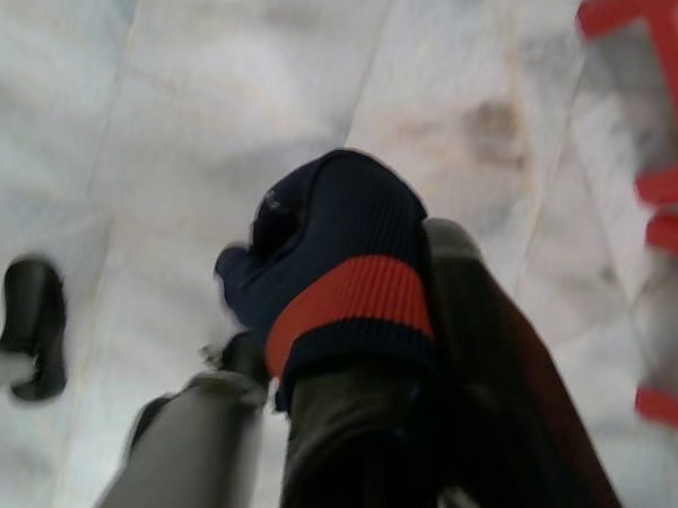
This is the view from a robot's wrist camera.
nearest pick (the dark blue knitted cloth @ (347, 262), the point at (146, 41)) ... the dark blue knitted cloth @ (347, 262)
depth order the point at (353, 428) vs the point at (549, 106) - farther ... the point at (549, 106)
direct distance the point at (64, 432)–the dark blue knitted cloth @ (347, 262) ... 0.69 metres
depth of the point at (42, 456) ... 0.60 metres
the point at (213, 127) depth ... 0.61 metres
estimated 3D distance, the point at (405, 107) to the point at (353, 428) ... 0.65 metres
